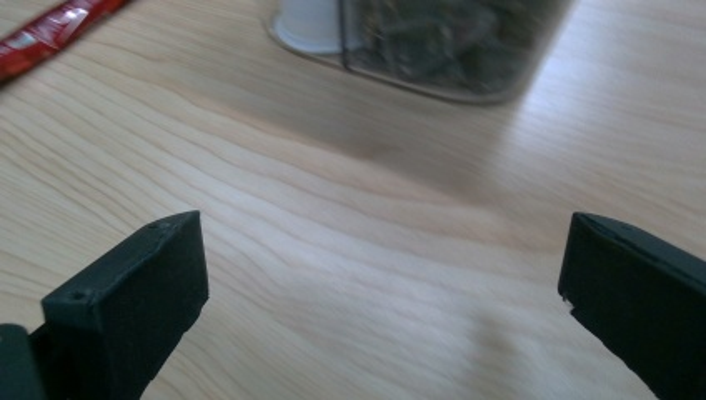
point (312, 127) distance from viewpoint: 0.165 meters
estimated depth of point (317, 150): 0.158 meters
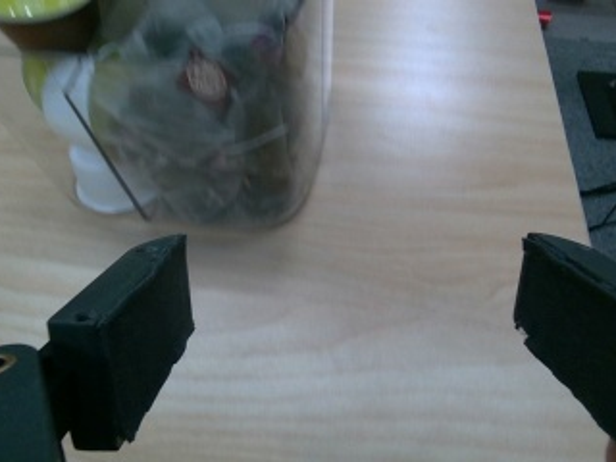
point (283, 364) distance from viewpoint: 0.190 meters
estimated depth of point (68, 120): 0.185 meters
